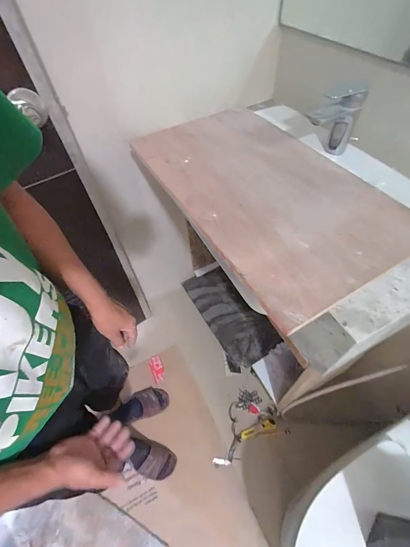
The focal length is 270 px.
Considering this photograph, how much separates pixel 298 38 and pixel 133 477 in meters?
1.45

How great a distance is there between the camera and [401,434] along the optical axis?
697 millimetres

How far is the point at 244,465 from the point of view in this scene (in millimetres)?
996

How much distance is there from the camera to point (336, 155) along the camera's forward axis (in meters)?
0.63

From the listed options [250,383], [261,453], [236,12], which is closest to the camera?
[236,12]

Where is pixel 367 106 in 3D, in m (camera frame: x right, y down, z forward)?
(0.313, -0.322, 0.522)

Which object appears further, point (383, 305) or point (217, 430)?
point (217, 430)

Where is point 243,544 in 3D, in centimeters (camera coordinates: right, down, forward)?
(12.4, 87.4, 87.2)

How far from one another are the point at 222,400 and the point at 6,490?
898 mm

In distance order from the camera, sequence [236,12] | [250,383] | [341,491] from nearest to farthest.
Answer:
[341,491], [236,12], [250,383]

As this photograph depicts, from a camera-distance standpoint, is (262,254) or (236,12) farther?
(236,12)

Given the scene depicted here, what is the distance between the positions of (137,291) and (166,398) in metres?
0.46

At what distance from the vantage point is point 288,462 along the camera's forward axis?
96.5 centimetres

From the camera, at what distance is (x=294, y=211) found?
516mm

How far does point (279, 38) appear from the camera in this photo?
2.387 feet

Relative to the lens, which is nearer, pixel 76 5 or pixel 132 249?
pixel 76 5

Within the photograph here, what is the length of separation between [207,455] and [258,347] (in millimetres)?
456

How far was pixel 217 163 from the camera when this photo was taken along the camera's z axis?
614mm

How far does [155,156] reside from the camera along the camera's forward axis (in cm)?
63.8

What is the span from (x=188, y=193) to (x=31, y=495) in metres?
0.54

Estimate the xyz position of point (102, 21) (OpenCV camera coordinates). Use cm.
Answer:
(-26.5, -65.3, 70.2)

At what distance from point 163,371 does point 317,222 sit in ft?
3.24

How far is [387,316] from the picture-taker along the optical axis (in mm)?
435
